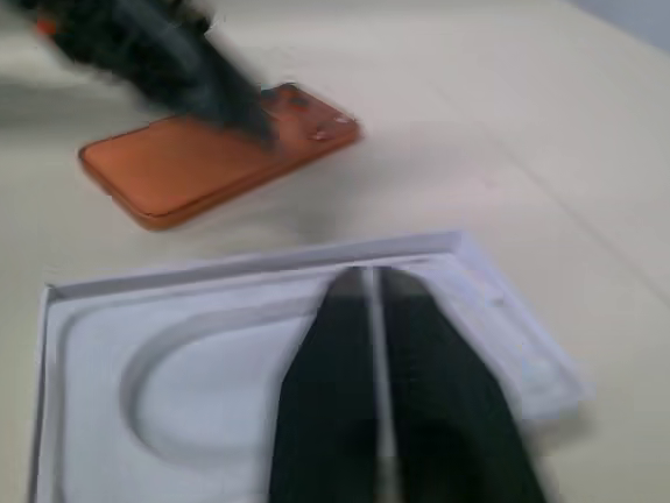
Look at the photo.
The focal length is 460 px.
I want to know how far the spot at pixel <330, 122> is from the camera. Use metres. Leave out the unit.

0.294

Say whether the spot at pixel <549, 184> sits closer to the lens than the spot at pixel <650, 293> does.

no

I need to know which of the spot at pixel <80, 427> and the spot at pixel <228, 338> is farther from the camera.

spot at pixel <228, 338>

